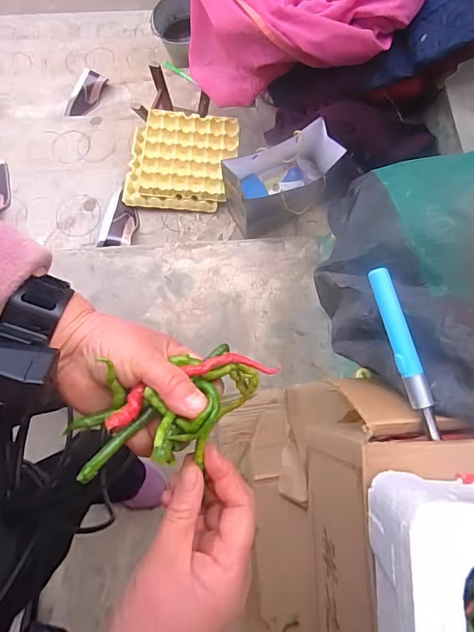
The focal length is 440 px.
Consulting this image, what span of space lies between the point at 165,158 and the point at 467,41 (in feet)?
3.035

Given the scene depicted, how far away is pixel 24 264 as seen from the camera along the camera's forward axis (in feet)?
1.016

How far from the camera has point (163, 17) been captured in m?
1.688

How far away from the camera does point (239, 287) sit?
3.991ft

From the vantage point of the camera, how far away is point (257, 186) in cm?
122.0

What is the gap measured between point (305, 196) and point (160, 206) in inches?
19.38

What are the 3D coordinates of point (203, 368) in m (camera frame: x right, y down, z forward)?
(-0.022, 0.030, 0.330)

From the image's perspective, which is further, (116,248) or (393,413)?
(116,248)

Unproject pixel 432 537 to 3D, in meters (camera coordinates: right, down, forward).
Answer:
(0.122, 0.127, 0.302)

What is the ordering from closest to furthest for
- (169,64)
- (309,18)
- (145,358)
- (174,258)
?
(145,358) < (309,18) < (174,258) < (169,64)

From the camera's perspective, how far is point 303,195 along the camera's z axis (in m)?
1.100

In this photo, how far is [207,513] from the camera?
14.06 inches

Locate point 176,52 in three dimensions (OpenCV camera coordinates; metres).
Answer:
(-0.281, -1.202, 1.775)

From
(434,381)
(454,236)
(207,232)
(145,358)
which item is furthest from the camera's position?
(207,232)

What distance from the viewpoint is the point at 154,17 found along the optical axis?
1674 millimetres

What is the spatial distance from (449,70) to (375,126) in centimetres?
27.7

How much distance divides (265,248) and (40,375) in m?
0.981

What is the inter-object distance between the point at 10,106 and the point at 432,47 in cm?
170.4

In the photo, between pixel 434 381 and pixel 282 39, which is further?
pixel 282 39

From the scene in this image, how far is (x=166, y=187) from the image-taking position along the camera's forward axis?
4.382 ft

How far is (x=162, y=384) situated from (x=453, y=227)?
64.0cm

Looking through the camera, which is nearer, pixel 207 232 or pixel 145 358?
pixel 145 358

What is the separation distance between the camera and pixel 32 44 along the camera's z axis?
1.928 m
